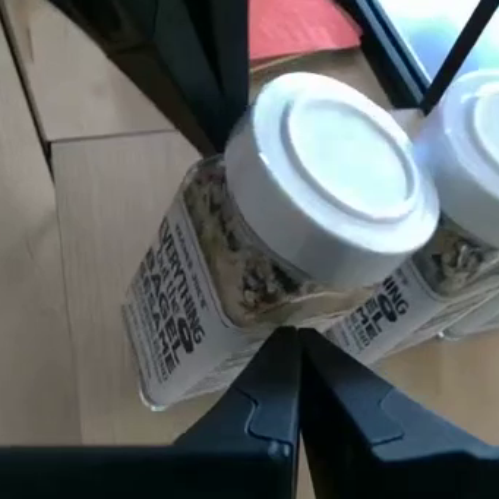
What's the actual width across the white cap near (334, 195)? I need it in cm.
4.1 cm
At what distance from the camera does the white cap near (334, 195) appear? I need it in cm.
8.3 cm
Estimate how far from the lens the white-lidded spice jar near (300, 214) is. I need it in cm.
8.2 cm
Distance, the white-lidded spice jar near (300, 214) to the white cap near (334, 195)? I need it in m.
0.007 m
